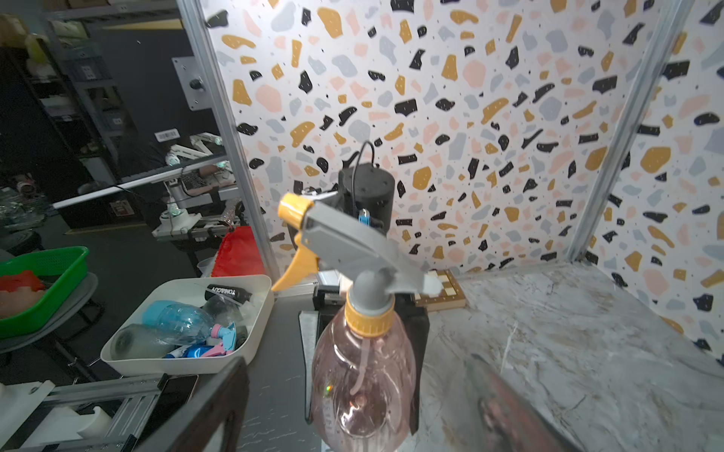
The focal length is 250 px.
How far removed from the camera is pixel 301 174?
0.690 m

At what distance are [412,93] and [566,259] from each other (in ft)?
2.522

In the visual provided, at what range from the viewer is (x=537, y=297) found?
72.1cm

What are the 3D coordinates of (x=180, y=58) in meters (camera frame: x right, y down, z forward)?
(-0.436, -0.381, 0.624)

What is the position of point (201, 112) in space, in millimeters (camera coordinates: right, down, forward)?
(-422, -284, 690)

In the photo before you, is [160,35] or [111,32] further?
[160,35]

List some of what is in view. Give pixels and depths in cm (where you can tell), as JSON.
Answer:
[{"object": "pink spray bottle", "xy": [362, 375], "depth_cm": 15.3}, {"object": "small checkerboard", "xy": [447, 292]}, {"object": "grey-and-orange spray nozzle", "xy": [352, 242], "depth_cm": 12.4}, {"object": "white bin", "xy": [250, 337], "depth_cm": 60.2}]

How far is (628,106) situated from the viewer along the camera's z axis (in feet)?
2.127

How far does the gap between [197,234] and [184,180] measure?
53.9 centimetres

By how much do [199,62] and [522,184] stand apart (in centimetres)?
87.3

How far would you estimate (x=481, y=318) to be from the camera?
67.6 cm

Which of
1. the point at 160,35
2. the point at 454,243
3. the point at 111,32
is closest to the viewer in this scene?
the point at 111,32

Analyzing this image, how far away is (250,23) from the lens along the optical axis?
0.530 m

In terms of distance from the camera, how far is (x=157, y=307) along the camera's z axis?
2.211ft

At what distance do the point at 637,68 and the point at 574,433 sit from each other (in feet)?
2.568

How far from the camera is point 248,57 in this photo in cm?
55.6

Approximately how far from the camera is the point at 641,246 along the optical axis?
68.1 cm

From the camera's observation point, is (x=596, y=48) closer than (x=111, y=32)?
No
